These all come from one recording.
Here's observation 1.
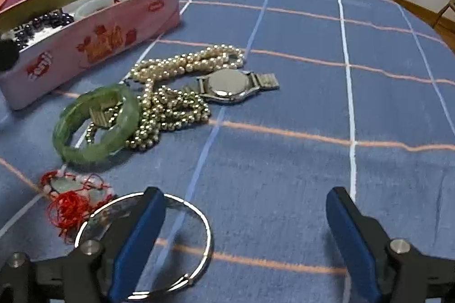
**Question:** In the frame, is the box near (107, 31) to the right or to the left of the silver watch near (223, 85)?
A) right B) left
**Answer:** B

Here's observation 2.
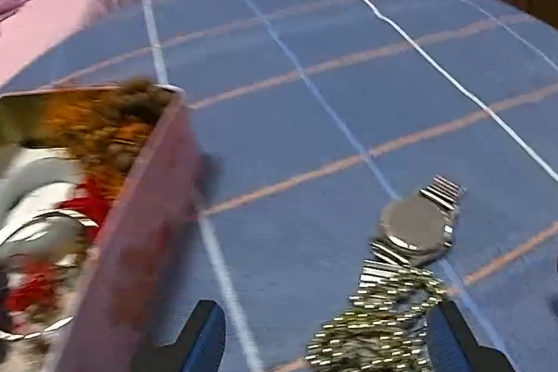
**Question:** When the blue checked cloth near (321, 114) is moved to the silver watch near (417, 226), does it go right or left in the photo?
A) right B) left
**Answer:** A

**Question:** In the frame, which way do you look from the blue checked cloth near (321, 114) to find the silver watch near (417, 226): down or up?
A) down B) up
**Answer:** A

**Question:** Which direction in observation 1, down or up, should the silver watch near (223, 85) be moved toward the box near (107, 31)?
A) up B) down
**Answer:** A

